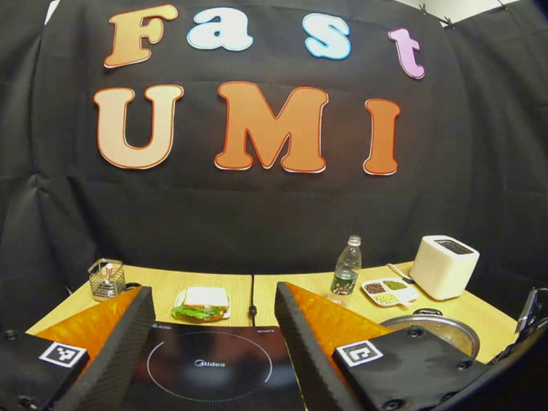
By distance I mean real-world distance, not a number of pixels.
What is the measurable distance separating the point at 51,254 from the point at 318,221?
3.248 feet

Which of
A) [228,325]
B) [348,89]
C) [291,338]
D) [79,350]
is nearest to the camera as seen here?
[79,350]

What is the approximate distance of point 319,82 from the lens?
30.99 inches

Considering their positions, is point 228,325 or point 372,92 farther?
point 372,92

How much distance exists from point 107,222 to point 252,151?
575 mm

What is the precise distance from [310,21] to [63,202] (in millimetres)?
1213

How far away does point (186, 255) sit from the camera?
84.5cm

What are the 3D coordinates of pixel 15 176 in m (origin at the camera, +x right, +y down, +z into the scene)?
(-0.811, -0.076, 0.508)

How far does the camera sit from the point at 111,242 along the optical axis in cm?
79.5

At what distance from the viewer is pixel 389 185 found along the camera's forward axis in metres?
0.936

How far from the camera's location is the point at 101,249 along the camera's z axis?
813 millimetres

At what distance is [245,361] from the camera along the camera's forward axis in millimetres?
380

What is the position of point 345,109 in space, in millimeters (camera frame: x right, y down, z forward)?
(267, -365, 825)

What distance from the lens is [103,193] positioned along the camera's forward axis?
0.735 m

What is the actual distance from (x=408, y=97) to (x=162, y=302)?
3.928 ft

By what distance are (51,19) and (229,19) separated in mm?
764

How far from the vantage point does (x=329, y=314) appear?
11.9 centimetres

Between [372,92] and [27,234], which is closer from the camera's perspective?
[27,234]

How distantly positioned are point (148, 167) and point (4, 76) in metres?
0.660

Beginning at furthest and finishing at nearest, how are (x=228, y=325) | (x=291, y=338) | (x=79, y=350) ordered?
1. (x=228, y=325)
2. (x=291, y=338)
3. (x=79, y=350)

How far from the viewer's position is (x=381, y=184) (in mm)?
925

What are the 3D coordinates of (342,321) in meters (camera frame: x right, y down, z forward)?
(0.036, 0.064, 0.110)
